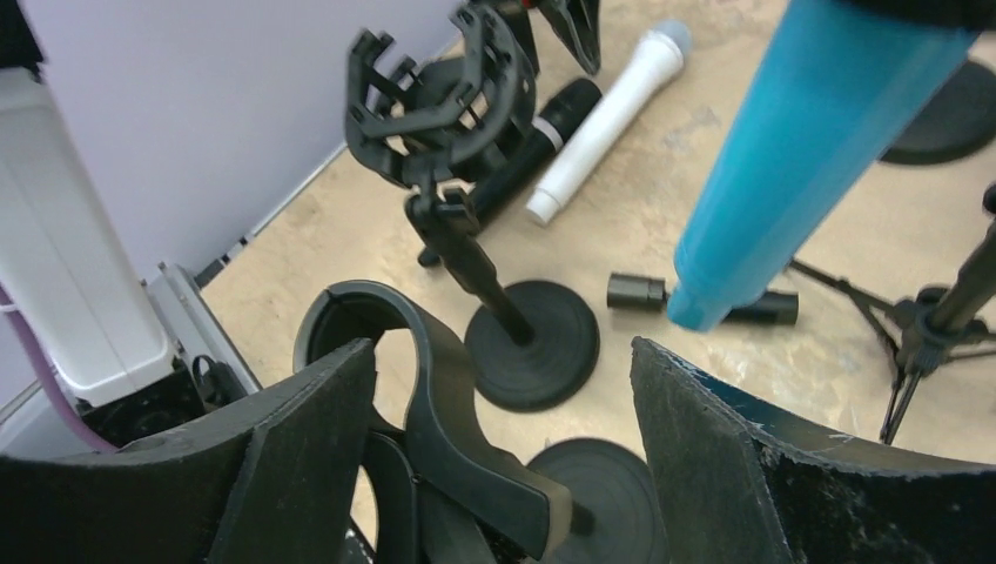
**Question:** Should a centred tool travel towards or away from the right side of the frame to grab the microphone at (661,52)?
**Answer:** Towards.

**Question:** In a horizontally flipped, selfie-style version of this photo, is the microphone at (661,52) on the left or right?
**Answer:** Left.

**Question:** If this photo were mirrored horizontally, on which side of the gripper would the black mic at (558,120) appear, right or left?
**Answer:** Left.

